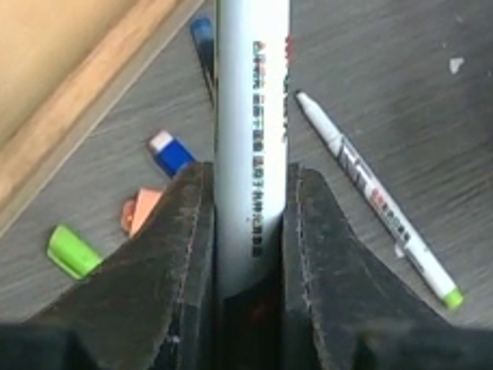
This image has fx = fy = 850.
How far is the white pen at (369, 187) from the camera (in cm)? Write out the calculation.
Real size: about 13.0 cm
Edges: (298, 92), (458, 305)
Apparent size = sqrt((458 - 298)^2 + (305 - 92)^2) = 266 px
Distance from the camera = focal length * real size / apparent size = 850 * 13.0 / 266 = 41.5 cm
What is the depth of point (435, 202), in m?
0.433
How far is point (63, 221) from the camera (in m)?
0.394
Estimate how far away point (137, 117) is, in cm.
41.6
